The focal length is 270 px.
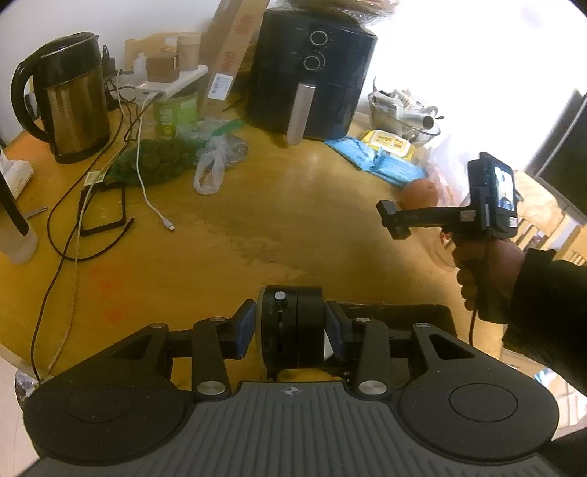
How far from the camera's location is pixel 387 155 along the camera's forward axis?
21.85 inches

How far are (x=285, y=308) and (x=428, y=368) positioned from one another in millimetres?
84

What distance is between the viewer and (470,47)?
583 millimetres

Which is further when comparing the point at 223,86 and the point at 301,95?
the point at 223,86

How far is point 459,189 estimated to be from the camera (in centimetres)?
45.9

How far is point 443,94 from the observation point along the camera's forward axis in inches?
29.10

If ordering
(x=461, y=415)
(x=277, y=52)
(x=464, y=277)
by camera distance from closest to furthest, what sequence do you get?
1. (x=461, y=415)
2. (x=464, y=277)
3. (x=277, y=52)

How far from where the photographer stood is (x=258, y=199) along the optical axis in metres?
0.449

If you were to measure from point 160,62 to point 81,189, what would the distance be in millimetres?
267

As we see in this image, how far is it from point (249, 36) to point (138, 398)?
587 millimetres

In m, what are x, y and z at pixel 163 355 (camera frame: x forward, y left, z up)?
(0.078, 0.042, -0.036)

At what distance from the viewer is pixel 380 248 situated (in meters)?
0.440

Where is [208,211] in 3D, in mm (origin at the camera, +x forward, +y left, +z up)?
(412, 130, 52)

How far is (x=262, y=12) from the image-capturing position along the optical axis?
38.6cm

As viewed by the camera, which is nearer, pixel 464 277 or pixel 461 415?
pixel 461 415

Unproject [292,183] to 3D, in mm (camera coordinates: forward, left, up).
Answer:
(493, -1, 113)

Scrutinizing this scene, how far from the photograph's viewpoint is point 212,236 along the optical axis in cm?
38.6

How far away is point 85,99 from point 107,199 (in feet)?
0.755

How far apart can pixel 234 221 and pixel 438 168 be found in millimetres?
451

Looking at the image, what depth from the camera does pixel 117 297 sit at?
0.298 meters

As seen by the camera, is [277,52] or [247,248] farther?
[277,52]

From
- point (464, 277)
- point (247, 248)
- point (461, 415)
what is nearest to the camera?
point (461, 415)

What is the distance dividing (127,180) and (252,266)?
0.267 m
